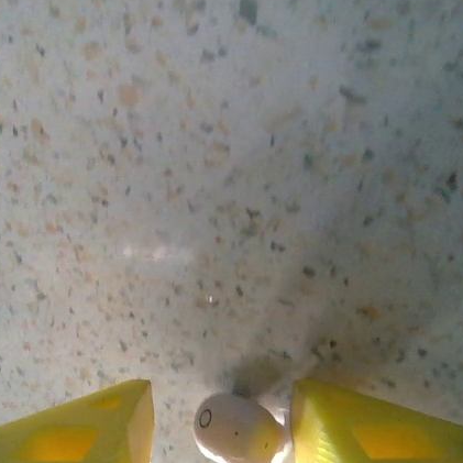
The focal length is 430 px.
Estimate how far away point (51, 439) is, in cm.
7.1
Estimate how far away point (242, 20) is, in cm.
6.8
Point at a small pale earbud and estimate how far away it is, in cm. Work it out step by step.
Position in the image: (239, 434)
Edges: (197, 412), (276, 452)
Size in the image = √((276 - 197)² + (452 - 412)²) = 89 px
Real size ≈ 1.9 cm
Distance from the camera = focal length × real size / size in the image = 430 × 1.9 / 89 = 9.2 cm
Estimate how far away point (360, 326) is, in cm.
8.5
